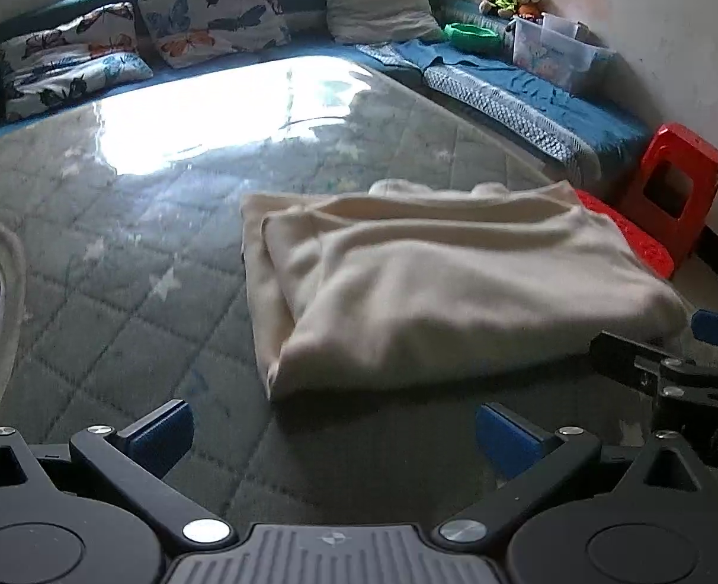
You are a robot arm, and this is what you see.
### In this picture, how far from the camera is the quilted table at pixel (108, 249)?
272 mm

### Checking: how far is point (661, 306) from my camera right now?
234 mm

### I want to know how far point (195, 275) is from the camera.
258 mm

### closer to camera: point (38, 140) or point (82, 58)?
point (38, 140)

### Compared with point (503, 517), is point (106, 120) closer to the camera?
no

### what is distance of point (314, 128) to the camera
421 mm

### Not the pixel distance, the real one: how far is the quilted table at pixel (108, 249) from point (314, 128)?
239 mm

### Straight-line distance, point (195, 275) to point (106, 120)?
316 mm

